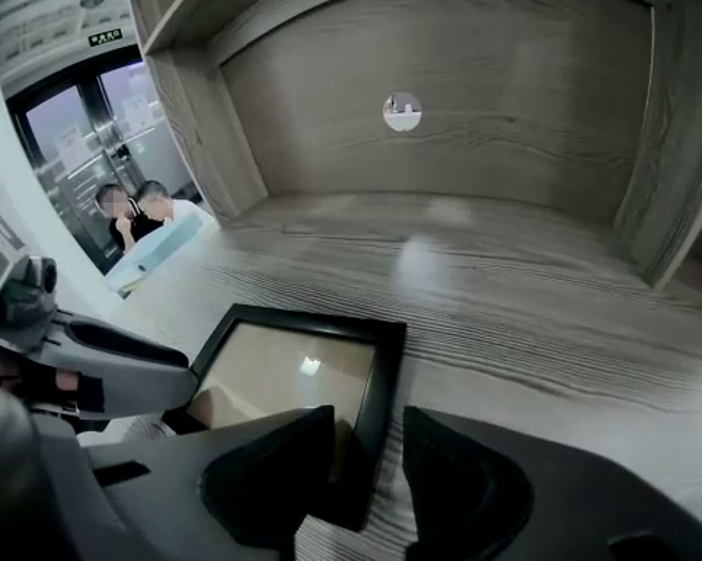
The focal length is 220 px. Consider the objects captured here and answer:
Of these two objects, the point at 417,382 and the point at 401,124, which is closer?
the point at 417,382

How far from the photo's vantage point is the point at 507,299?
0.14m

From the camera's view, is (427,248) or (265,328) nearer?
(265,328)

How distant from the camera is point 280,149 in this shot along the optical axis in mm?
374

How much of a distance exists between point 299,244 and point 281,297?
3.61 inches

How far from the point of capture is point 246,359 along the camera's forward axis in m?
0.15

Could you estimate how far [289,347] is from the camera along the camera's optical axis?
0.15m

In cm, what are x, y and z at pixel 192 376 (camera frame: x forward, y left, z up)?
(12.4, 10.8, -6.2)

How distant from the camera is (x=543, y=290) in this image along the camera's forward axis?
0.14 meters

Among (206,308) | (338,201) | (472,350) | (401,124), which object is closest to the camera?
(472,350)

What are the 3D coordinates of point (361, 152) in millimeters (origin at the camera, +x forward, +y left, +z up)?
(314, -14, 196)

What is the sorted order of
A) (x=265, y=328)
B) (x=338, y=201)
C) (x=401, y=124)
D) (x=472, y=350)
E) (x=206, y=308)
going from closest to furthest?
1. (x=472, y=350)
2. (x=265, y=328)
3. (x=206, y=308)
4. (x=401, y=124)
5. (x=338, y=201)

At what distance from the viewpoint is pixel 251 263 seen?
10.32 inches

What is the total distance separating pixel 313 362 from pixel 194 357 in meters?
0.12

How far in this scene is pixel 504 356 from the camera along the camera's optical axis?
112mm

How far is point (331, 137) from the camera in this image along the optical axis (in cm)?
31.8

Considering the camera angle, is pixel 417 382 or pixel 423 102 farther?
pixel 423 102

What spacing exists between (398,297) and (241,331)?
5.17 inches

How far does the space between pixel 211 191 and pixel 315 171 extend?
0.19 m

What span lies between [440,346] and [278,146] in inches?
16.67

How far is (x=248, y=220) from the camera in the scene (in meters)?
0.38

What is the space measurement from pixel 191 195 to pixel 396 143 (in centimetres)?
341.7

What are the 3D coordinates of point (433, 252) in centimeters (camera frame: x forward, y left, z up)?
(20.0, -7.8, 2.7)
